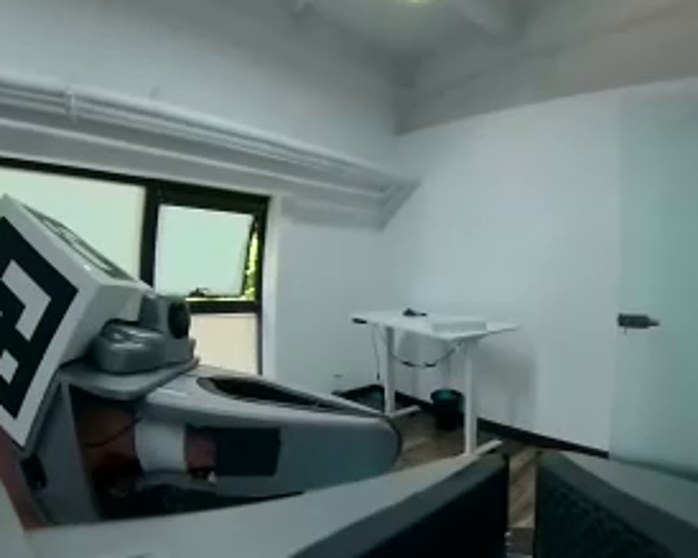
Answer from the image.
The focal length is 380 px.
[request] From this vantage point, how far off is the surface at (661, 393)?
[reply] 1.56 m
[request] Along the viewing direction, how far away is the surface at (340, 70)?
[reply] 3.21 m
[request] Does the surface at (396, 151) fall at a range of less than 7 m from the camera? True or false?
[reply] True
[request] Quick one: depth of the surface at (238, 347)?
[reply] 3.42 m
[request] I need to know which of the surface at (505, 284) and the surface at (312, 29) is farther from the camera.
[reply] The surface at (312, 29)
[request] How far does the surface at (194, 233) lie from the point of view of this shot?
[reply] 3.21 m
